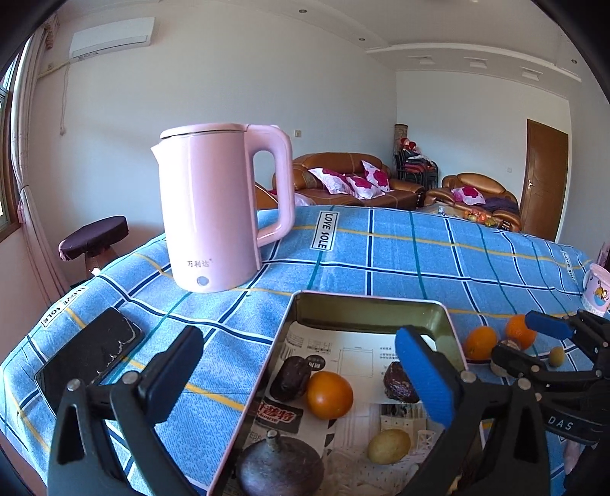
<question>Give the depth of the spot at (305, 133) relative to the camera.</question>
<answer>about 256cm</answer>
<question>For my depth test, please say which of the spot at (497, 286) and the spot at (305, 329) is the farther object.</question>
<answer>the spot at (497, 286)</answer>
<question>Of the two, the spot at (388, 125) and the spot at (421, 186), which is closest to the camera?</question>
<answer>the spot at (421, 186)</answer>
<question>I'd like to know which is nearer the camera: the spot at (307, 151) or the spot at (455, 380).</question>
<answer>the spot at (455, 380)</answer>
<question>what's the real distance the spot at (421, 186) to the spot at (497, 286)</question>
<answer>about 339cm</answer>
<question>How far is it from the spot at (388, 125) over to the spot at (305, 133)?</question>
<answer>about 205cm</answer>
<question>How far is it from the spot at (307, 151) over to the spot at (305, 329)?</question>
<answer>about 282cm</answer>
